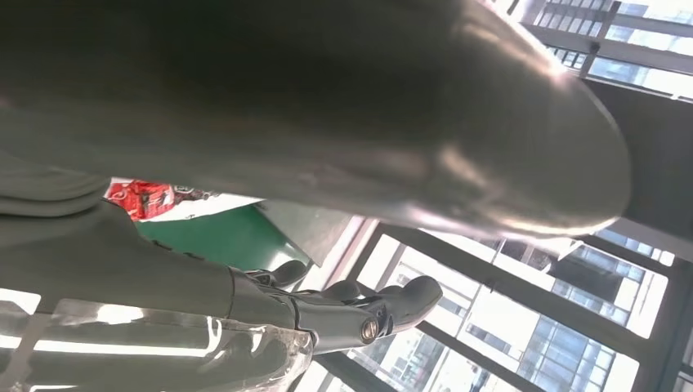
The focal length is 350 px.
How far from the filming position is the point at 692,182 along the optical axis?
296mm

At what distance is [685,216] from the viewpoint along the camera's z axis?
29.0 cm

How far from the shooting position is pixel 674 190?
0.30 metres

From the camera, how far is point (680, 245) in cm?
29.4

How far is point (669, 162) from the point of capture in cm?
30.6

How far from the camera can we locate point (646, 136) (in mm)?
317

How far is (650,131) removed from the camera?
31.8 cm

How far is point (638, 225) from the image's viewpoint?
30.1cm
